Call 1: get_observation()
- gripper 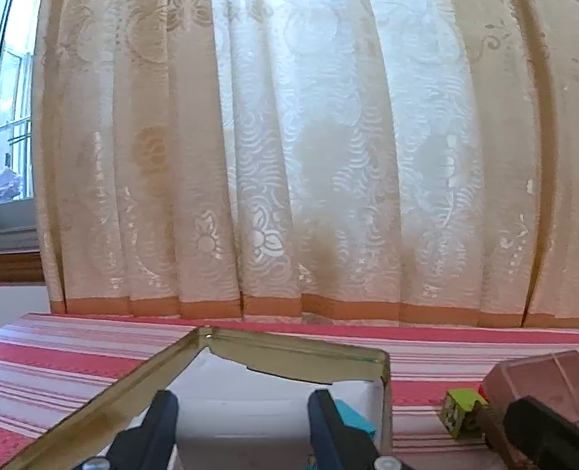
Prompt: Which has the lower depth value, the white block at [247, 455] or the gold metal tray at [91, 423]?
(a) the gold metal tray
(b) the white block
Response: b

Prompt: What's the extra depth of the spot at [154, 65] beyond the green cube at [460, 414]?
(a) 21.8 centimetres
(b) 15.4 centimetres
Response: a

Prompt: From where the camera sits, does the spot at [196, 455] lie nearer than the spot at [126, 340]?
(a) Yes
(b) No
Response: a

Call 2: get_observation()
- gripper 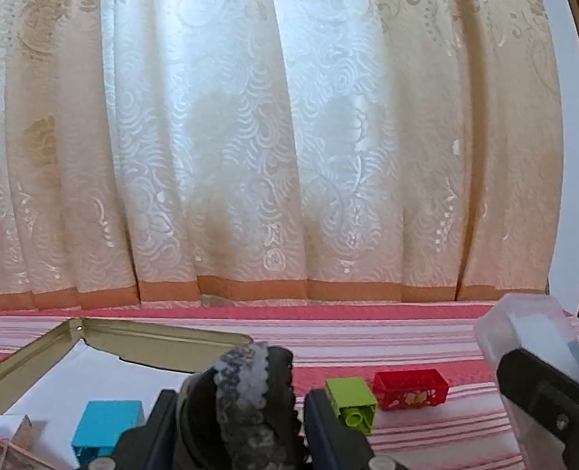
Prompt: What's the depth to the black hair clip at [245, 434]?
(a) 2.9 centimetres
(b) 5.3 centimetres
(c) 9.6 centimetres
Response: c

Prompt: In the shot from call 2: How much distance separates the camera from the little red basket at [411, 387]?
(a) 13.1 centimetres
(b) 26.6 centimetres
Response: b

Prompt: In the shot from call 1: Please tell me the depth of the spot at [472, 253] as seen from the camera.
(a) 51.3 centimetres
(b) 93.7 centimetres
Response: a

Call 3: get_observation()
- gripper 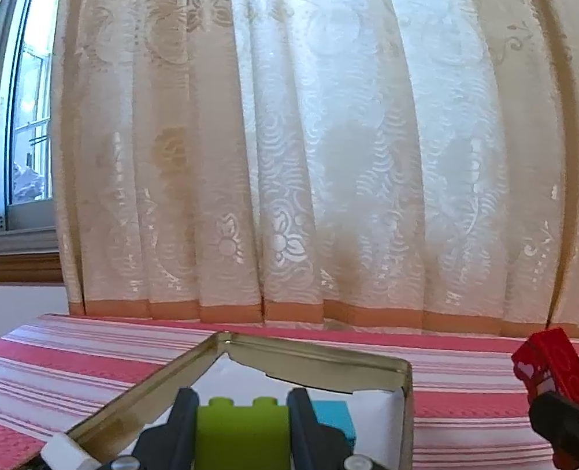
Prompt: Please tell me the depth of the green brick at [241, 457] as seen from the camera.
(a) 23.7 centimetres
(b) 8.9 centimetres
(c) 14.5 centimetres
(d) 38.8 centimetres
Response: b

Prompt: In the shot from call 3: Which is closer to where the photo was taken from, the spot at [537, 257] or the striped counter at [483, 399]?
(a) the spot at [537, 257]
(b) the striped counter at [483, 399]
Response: b

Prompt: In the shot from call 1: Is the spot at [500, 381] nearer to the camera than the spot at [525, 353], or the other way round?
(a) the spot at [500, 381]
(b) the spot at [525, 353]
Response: a

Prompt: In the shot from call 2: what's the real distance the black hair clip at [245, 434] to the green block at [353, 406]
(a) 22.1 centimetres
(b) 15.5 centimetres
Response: b

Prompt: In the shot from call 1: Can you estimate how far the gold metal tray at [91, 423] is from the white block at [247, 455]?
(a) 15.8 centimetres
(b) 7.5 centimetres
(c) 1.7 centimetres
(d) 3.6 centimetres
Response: a

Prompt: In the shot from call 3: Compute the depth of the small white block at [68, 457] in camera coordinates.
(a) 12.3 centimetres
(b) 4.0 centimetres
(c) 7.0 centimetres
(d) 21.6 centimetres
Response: a

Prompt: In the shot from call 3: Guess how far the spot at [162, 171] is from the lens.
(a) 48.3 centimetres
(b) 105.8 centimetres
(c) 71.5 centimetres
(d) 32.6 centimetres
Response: a

